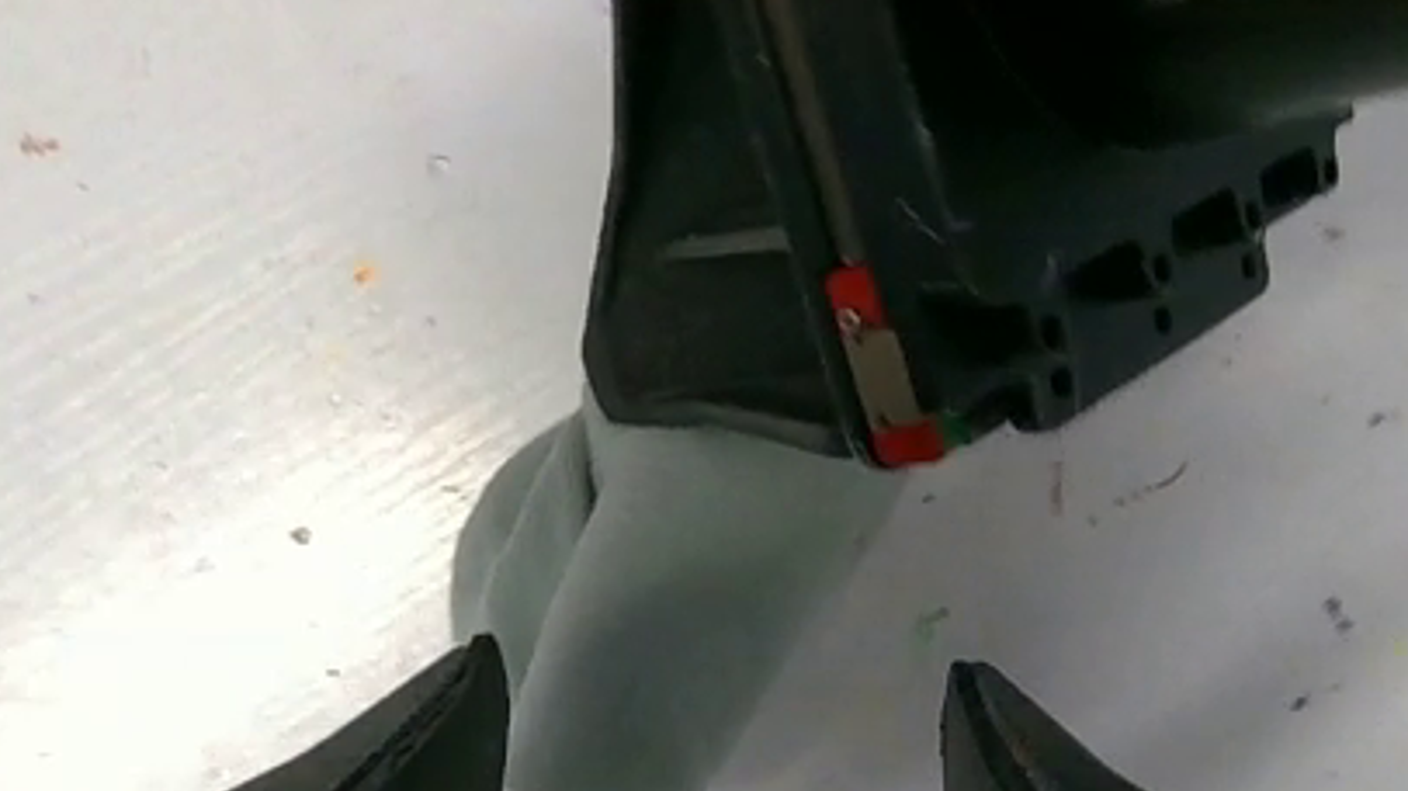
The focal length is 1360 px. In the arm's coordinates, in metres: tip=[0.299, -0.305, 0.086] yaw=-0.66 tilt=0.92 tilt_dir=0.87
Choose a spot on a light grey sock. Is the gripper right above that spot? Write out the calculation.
Light grey sock: pixel (639, 570)
Spot straight below the gripper: (722, 664)
Gap right in the picture ≈ -0.011 m
Gap up in the picture ≈ 0.013 m
Picture right, in the arm's axes = (cos(yaw), sin(yaw)) = (cos(-0.66), sin(-0.66)) = (0.790, -0.613)
Picture up, in the arm's axes = (-sin(yaw), cos(yaw)) = (0.613, 0.790)
Move = gap right × picture right + gap up × picture up = -0.011 × (0.790, -0.613) + 0.013 × (0.613, 0.790) = (-0.001, 0.017) m
Target = tip + move = (0.299, -0.305) + (-0.001, 0.017) = (0.298, -0.288) m
Length of the move = √((-0.001)² + 0.017²) = 0.017 m
Lined up (within 0.02 m)? 0.017 < 0.02, so yes
